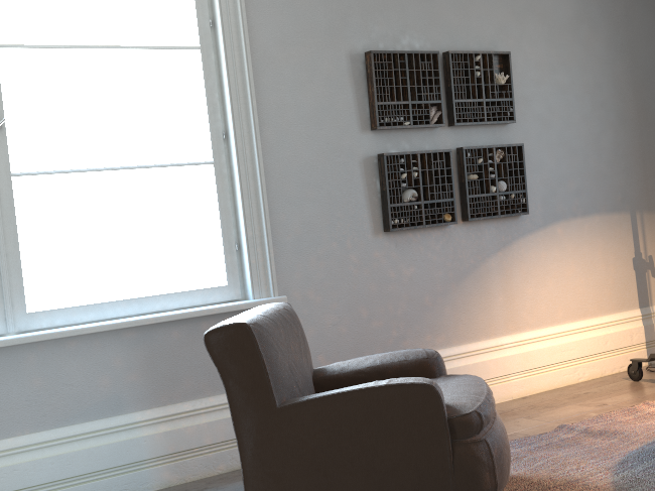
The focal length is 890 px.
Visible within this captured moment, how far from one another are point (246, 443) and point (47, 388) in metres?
1.23

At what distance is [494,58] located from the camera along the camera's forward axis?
5.25m

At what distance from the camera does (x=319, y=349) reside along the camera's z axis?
4.52 metres

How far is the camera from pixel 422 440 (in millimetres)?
2862

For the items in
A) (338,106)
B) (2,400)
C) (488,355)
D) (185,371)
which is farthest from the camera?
(488,355)

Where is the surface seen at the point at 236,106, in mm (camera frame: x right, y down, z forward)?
(-443, -675, 4316)

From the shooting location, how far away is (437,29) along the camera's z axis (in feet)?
16.6

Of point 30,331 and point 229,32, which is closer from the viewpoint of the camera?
point 30,331

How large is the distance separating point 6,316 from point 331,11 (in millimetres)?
2265

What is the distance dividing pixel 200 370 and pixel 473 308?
5.62 ft

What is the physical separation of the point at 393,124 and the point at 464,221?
70cm

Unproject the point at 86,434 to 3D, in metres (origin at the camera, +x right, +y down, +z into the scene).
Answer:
(-1.05, 0.82, 3.82)

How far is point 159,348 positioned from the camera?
13.3 feet

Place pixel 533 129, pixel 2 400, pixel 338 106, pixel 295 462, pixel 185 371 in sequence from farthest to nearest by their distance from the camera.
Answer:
1. pixel 533 129
2. pixel 338 106
3. pixel 185 371
4. pixel 2 400
5. pixel 295 462

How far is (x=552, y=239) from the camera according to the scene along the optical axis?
5461 mm

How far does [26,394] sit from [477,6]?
3.31m

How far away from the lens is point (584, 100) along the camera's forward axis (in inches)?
224

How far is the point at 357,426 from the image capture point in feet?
9.48

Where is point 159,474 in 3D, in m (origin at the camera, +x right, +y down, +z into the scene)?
(-0.75, 1.03, 3.97)

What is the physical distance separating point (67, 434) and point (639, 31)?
445 cm

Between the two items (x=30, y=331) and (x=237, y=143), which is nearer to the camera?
(x=30, y=331)

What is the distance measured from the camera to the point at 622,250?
5.79 m

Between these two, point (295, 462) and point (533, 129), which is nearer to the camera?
point (295, 462)
